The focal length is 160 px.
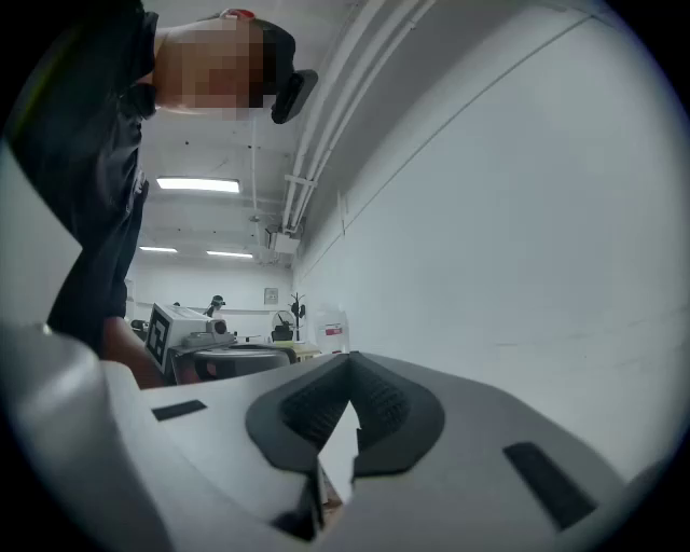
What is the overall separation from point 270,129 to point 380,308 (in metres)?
2.58

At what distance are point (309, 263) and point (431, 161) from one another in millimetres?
2594

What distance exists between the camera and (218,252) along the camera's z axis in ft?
12.90

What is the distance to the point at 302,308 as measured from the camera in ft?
10.83

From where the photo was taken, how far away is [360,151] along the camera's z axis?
1.48 m

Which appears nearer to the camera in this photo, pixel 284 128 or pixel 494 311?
pixel 494 311

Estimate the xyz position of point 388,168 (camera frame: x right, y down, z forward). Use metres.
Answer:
(0.317, -0.774, 1.065)

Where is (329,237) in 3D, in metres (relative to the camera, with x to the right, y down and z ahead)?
(-0.217, -0.472, 2.124)

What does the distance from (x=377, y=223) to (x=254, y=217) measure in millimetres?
2187

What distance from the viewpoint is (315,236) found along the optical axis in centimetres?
275.2

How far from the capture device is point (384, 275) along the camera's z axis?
108.1 cm

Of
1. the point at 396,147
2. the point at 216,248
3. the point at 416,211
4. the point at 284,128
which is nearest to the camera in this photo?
the point at 416,211

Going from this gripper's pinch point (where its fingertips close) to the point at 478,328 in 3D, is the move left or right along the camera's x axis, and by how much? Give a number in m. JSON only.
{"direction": "right", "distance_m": 0.520}

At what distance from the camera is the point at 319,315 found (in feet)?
4.82

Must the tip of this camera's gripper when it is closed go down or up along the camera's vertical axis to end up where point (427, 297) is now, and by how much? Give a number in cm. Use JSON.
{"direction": "down", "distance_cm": 6.5}

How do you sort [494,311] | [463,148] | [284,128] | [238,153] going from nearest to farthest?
[494,311] < [463,148] < [284,128] < [238,153]

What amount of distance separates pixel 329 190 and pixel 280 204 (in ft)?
4.23

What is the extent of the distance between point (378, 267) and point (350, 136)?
1.79m

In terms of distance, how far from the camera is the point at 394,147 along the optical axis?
3.316ft

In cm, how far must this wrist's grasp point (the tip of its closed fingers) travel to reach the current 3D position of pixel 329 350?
144.4

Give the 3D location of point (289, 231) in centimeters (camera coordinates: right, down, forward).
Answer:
(-105.0, -78.5, 290.2)

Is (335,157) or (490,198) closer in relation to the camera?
(490,198)

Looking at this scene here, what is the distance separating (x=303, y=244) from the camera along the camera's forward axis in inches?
145.33

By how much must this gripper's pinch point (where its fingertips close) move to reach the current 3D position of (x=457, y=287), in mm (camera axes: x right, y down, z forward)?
(485, 7, 510)

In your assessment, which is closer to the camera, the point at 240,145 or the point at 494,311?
the point at 494,311

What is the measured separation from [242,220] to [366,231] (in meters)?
3.37

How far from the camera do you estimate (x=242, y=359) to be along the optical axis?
4.75 inches
